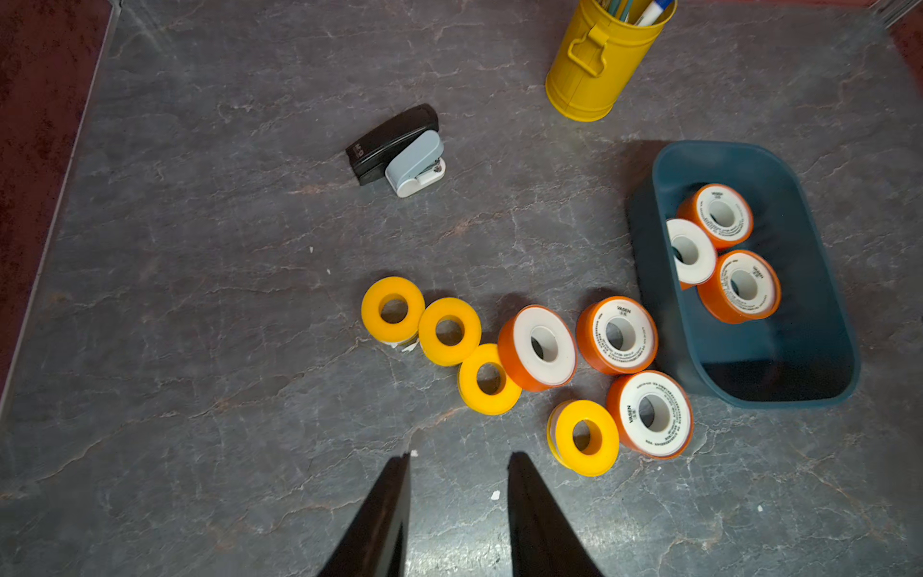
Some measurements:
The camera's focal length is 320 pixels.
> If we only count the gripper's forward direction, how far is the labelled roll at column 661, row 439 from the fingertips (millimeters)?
139
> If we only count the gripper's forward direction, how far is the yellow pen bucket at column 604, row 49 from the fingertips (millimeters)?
322
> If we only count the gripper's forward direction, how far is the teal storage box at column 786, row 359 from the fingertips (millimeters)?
204
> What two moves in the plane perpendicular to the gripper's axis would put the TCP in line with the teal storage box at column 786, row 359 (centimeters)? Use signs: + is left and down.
-34.0, 12.6
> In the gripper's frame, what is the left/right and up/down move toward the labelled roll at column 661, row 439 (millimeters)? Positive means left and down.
-183, 158
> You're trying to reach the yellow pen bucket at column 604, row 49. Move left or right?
right
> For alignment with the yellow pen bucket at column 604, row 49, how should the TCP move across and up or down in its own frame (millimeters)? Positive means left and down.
-145, -139
